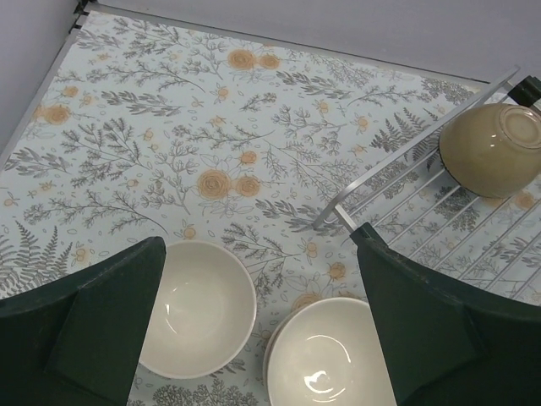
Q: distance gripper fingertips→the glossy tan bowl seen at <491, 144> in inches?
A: 12.3 inches
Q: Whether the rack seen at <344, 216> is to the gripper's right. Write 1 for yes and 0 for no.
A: 1
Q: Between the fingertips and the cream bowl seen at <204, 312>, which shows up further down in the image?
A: the cream bowl seen at <204, 312>
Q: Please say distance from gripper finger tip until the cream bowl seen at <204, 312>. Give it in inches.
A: 8.7 inches
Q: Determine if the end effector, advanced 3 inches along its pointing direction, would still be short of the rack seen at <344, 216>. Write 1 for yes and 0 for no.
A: 1
